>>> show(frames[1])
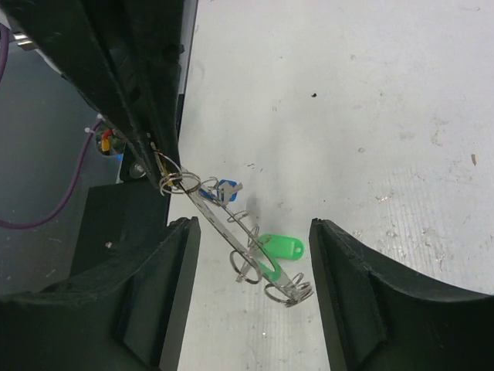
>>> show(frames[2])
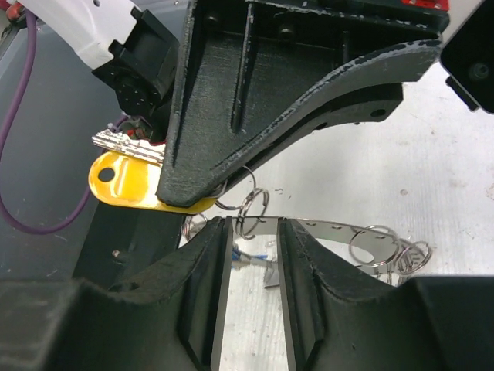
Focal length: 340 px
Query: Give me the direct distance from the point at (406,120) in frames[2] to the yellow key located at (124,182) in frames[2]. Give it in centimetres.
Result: 33.6cm
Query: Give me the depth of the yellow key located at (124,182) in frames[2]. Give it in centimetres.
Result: 12.0cm
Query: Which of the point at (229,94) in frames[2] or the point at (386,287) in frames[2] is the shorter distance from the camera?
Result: the point at (386,287) in frames[2]
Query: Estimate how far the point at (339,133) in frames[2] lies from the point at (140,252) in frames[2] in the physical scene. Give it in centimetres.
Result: 26.8cm
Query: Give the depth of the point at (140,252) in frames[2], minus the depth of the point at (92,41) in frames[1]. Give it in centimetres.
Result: 28.1cm
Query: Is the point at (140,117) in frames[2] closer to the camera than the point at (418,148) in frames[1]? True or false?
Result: false
